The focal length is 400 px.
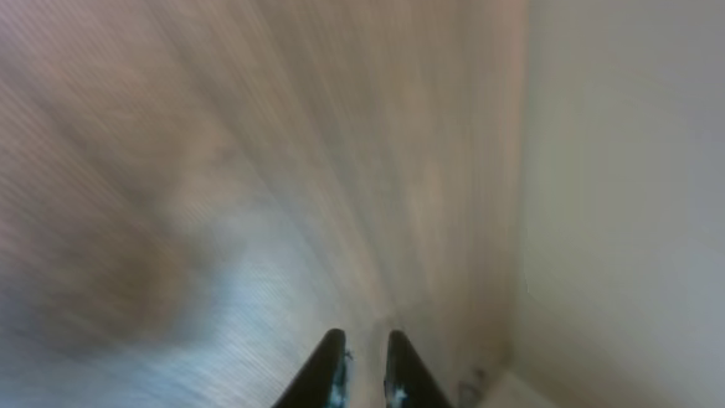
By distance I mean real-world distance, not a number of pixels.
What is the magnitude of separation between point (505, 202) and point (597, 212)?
0.340 feet

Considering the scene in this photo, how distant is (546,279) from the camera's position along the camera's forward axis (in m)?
0.607

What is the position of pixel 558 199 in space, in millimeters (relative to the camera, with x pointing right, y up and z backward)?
(236, 6, -479)

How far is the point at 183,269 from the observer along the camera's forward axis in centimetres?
21.0

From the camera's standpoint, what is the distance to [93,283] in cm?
18.1

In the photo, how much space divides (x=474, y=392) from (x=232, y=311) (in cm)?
71.4

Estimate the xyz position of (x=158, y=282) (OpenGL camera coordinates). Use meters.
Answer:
(-0.103, -0.039, -0.203)

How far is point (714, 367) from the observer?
1.594 ft

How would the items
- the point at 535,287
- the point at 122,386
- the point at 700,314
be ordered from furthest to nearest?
the point at 535,287
the point at 700,314
the point at 122,386

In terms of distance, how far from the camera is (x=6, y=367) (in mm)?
169

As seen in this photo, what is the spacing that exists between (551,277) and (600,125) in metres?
0.291

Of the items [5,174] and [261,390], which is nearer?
[5,174]

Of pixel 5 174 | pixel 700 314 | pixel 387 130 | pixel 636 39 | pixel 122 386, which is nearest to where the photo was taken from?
pixel 5 174

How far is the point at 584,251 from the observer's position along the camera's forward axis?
506mm

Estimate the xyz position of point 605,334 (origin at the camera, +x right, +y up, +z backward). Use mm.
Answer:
(369, -198, -597)

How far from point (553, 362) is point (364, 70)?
0.765 m

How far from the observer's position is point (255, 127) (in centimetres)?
20.8

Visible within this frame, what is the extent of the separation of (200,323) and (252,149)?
10.6cm

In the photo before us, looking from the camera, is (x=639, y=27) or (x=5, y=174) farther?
(x=639, y=27)

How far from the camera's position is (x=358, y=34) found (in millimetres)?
232

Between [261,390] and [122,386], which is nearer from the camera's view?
[122,386]

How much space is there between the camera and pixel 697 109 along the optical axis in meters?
0.309

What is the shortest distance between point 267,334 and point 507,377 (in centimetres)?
87.9
